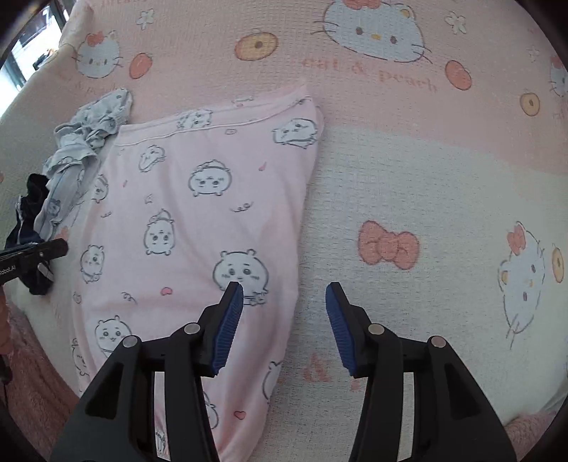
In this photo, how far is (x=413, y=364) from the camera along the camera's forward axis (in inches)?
2.47

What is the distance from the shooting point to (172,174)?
198 mm

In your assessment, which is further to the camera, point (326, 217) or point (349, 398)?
point (326, 217)

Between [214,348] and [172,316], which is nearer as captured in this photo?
[214,348]

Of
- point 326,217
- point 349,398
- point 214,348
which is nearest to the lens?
point 214,348

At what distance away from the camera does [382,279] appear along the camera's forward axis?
0.506ft

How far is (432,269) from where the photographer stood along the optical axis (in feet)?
0.499

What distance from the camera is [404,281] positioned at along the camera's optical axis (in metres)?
0.152

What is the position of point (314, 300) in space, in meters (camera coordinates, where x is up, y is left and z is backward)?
(-0.046, -0.023, -0.156)

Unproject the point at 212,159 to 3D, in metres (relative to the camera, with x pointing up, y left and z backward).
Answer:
(0.076, 0.069, -0.196)

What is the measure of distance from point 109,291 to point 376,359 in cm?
22.4

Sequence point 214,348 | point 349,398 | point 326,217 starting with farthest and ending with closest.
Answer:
point 326,217 > point 349,398 > point 214,348

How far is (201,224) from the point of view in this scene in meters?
0.177

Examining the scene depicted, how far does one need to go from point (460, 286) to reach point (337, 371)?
0.129 meters

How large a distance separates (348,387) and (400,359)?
0.096 meters

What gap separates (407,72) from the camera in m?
0.229

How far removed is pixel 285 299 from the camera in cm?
15.0

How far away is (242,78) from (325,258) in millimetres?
255

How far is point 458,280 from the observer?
145 millimetres

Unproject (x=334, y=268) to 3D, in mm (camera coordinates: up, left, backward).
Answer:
(-23, -38, -162)

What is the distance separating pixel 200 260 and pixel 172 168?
109 mm

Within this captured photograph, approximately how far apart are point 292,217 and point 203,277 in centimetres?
8.5
